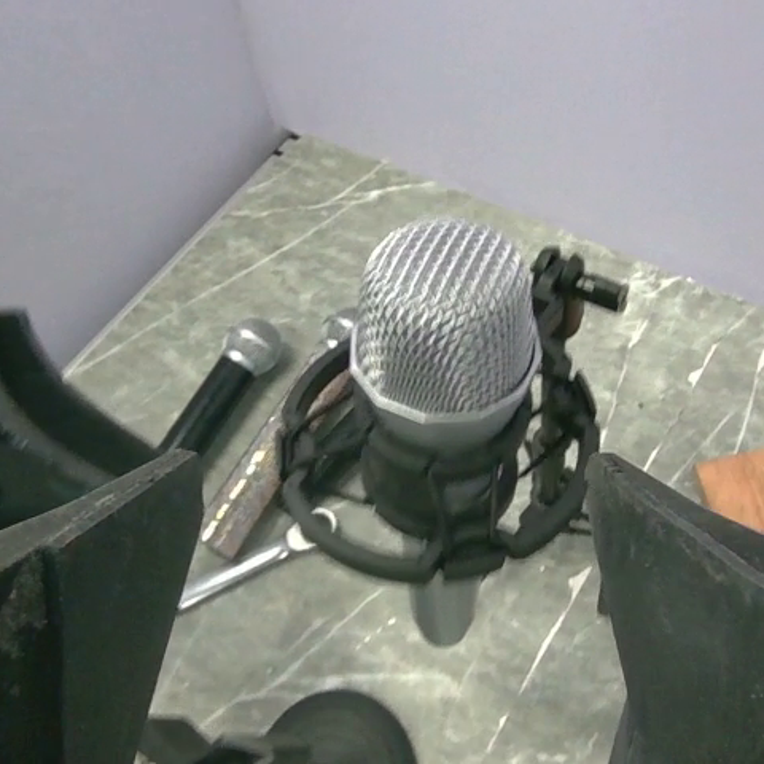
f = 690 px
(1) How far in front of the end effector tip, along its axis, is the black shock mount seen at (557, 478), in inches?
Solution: 1.0 in
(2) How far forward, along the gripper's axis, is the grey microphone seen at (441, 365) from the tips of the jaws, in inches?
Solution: 0.9 in
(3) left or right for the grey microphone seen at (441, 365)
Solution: right
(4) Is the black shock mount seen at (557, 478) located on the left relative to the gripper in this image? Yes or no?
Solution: no
